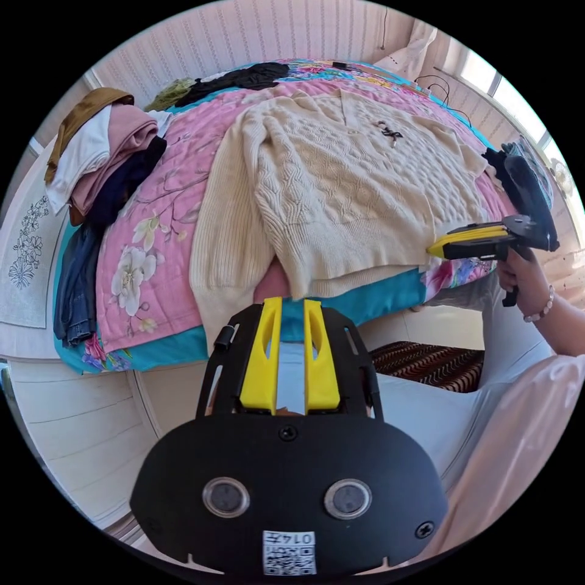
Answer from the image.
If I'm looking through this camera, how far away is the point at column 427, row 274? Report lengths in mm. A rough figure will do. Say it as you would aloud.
two hundred sixty-one millimetres
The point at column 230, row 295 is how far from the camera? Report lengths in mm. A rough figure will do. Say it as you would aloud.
two hundred twenty-nine millimetres
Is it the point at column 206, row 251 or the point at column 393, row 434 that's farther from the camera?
the point at column 206, row 251
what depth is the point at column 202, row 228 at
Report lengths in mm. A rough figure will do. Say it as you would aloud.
two hundred twenty-nine millimetres
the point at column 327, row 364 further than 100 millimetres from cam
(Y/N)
N
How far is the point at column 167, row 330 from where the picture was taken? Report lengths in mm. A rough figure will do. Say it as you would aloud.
two hundred thirty-eight millimetres
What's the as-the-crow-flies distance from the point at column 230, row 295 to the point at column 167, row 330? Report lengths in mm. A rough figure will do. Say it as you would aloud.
one hundred thirty-five millimetres
